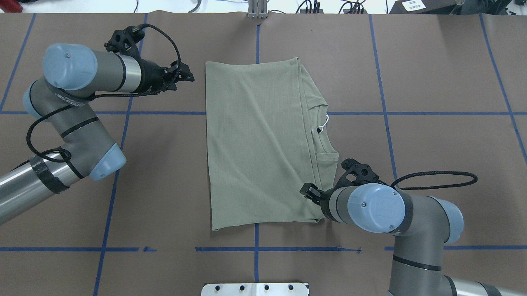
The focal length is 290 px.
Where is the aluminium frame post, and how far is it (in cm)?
(257, 9), 99.1 cm
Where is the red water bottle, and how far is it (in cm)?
(7, 6), 112.1 cm
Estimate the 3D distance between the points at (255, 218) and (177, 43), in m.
0.646
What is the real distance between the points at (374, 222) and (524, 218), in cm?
65.6
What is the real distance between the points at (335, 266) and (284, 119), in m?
0.439
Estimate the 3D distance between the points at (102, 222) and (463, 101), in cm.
114.1
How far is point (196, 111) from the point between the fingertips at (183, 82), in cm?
14.0
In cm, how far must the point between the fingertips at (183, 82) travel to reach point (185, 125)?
15.8
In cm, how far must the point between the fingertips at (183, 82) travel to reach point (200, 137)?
17.4
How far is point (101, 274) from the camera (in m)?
0.732
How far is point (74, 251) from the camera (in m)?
0.747
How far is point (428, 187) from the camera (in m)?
0.818
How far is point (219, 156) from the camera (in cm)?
83.6
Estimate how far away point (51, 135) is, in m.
0.859
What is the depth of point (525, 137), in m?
0.881
